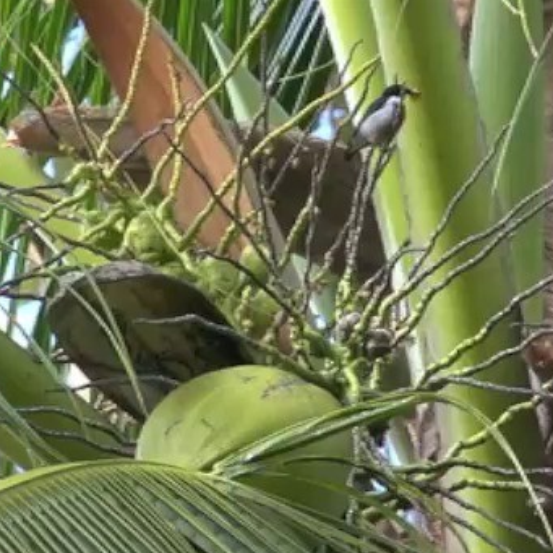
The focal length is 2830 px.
[request] 150cm: is the green coconut located at (248,422) farther than that from the camera? Answer yes or no.
[reply] yes
[request] I'd like to know the distance between the bird located at (380,119) and the spot at pixel (396,206).
[reply] approximately 24cm
[request] When you look at this picture and think about how far things are from the camera, which would you say is nearer, the spot at pixel (396,206) or the spot at pixel (239,399)?
[reply] the spot at pixel (239,399)
[request] Give the depth of the bird located at (380,119) relative to the camera.
[reply] approximately 317cm
[request] how far away is the spot at pixel (68,441) from the camera in this shot
[reply] approximately 301cm
[request] Depth estimate for the spot at pixel (197,159), please.
[reply] approximately 340cm
[request] what is distance between the green coconut located at (248,422) and the spot at pixel (239,399)
[reply] approximately 3cm
[request] Judging from the image, how far is the spot at pixel (197,159) from the spot at pixel (68,441)?
[reply] approximately 50cm
